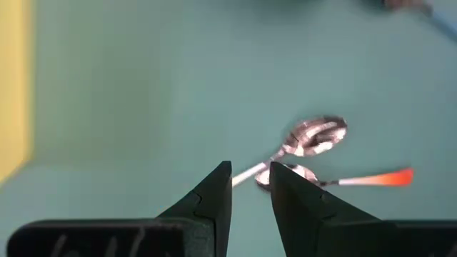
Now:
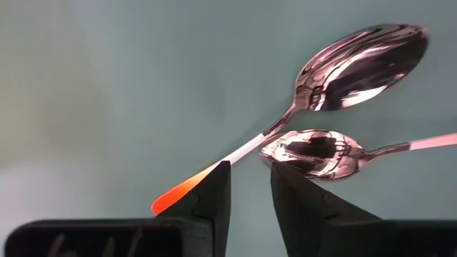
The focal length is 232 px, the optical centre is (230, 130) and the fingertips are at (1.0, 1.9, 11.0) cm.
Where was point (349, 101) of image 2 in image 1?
[315, 151]
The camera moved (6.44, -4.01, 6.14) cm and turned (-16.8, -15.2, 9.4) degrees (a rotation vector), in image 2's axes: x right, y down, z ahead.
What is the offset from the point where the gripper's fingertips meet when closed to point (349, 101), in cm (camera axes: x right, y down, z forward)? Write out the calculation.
Same point in image 1: (315, 151)
Lens distortion: small
Corrected for the turn = (315, 151) rotated by (16.8, 15.2, -9.4) degrees = (395, 57)
Shift in x = 395 - 349 = 46 px
Pixels from centre = 395 - 230 = 165 px
Depth = (focal length × move right - pixels from centre × move ahead) / shift = (232 × 6.44 - 165 × 6.14) / 46 = (1494.08 - 1013.1) / 46 = 480.98 / 46 = 10.5 cm
Right of the camera = (x - centre x) × depth / focal length = (349 - 230) × 10.5 / 232 = 5.4 cm
Down from the camera = (y - centre y) × depth / focal length = (101 - 130) × 10.5 / 232 = -1.3 cm
Offset = (right, down, depth) - fingertips = (5.4, -1.3, 10.5) - (1.0, 1.9, 11.0) = (4.4, -3.2, -0.5) cm
Between the fingers? no
